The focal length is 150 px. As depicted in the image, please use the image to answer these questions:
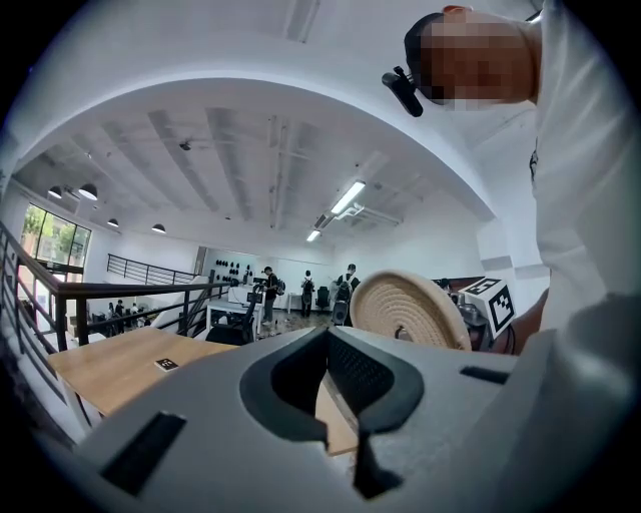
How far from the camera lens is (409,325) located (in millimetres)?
171

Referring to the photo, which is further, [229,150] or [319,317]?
[319,317]

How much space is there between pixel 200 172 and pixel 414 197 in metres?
5.287

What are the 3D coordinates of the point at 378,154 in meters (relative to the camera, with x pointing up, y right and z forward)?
(1.537, 0.854, 2.037)

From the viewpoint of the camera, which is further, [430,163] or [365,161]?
[365,161]

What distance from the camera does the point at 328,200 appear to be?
3.868 meters

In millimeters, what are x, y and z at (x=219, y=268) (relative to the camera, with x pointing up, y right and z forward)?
(-596, -4264, 5558)

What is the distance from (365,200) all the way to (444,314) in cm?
359.7

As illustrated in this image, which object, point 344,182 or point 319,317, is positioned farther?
point 319,317

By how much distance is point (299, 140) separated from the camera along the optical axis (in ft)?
7.134

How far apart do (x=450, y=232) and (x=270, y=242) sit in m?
5.703

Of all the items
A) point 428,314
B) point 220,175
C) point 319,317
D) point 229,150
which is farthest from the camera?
point 319,317

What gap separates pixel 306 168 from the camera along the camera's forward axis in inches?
111.76

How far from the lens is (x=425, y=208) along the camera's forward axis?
8.694ft

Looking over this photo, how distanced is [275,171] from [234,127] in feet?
3.651

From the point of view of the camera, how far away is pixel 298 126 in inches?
74.10

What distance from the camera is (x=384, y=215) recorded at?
3080 millimetres

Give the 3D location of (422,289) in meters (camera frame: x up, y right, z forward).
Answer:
(-0.041, 0.114, 0.154)

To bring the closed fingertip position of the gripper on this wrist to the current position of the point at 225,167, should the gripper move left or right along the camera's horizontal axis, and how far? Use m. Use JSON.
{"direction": "left", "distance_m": 2.194}

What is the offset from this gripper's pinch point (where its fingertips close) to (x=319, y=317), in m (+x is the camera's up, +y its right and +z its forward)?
(-2.259, -0.118, 5.157)

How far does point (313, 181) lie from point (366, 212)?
4.409 feet

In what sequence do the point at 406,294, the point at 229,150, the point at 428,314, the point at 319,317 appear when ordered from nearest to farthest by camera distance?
the point at 428,314 → the point at 406,294 → the point at 229,150 → the point at 319,317

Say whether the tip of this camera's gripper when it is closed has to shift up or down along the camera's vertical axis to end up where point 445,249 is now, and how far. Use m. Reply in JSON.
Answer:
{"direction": "up", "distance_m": 0.115}

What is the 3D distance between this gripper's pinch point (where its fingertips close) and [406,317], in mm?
124

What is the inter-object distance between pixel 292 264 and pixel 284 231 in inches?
53.59

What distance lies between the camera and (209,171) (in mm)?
3149

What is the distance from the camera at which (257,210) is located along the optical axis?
16.840ft
